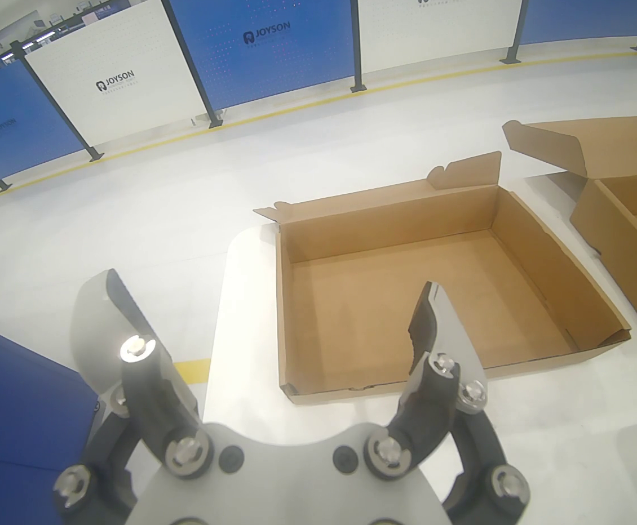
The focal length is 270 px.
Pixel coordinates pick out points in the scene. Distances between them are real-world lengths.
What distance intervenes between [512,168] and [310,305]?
5.668ft

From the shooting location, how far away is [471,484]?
0.219 ft

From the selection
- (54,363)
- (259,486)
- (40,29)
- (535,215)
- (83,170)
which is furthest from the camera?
(83,170)

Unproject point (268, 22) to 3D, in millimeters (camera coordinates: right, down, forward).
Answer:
(-427, -2064, 2254)

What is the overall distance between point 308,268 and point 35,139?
3.974m

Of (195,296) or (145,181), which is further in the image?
(145,181)

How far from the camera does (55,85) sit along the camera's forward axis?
2.221 m

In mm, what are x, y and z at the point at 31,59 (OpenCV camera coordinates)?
(-2586, -1863, 2012)

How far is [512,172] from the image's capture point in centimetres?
154.0

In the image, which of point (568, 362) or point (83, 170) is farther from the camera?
point (83, 170)

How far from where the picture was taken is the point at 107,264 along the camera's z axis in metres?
1.621

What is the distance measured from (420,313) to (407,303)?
250mm

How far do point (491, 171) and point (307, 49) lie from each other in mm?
2783

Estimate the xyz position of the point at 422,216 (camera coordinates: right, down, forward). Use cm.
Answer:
(14.8, -6.5, 40.0)

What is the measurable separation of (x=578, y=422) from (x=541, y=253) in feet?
0.588

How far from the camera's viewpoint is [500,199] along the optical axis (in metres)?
0.384

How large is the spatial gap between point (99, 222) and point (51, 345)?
1.095 meters

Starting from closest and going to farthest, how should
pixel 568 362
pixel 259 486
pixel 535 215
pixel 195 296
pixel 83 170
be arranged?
1. pixel 259 486
2. pixel 568 362
3. pixel 535 215
4. pixel 195 296
5. pixel 83 170

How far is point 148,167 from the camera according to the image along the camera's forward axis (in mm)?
2426

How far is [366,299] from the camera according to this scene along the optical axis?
36.4 centimetres

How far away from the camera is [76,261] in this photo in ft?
5.539

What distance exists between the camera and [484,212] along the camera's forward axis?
0.399 meters

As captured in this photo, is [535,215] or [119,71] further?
[119,71]
